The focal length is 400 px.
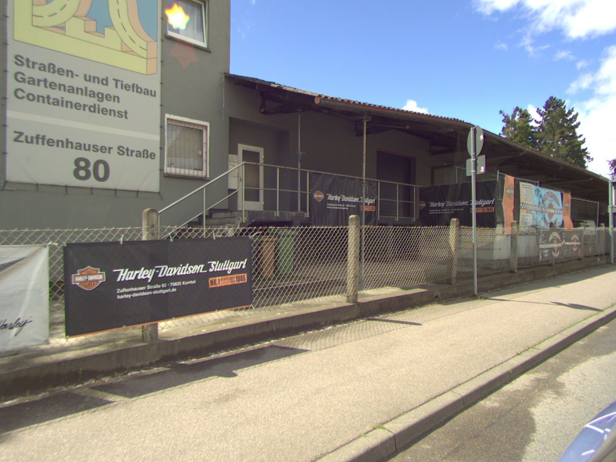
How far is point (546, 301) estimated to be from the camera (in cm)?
773

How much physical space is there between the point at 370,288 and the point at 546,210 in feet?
33.8

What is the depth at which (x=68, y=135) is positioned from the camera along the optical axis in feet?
25.6

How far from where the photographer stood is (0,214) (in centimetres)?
703

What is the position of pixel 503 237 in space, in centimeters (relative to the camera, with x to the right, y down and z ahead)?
(583, 18, 1237)

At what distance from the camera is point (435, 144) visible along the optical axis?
1773 cm

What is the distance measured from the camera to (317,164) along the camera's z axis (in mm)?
12772

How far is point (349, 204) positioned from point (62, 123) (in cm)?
720

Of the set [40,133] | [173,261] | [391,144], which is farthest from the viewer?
[391,144]

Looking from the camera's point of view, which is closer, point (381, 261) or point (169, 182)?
point (169, 182)

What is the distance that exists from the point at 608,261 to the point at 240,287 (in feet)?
51.5

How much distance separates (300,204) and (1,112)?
302 inches

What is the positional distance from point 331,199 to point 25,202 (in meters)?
7.01

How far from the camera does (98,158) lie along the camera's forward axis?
8.18 metres

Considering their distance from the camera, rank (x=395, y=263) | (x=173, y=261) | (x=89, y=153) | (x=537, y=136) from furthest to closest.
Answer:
(x=537, y=136), (x=395, y=263), (x=89, y=153), (x=173, y=261)

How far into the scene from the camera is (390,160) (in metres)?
16.1

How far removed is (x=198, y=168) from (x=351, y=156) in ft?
19.5

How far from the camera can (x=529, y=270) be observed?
10655 millimetres

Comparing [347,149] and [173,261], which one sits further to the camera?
[347,149]

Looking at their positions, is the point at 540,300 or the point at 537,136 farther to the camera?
the point at 537,136

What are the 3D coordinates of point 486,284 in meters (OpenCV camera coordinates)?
(3.80, 1.11, 8.80)

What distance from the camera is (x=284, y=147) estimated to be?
12.1 metres

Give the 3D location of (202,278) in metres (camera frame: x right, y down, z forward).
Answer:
(-1.13, 0.49, 4.18)
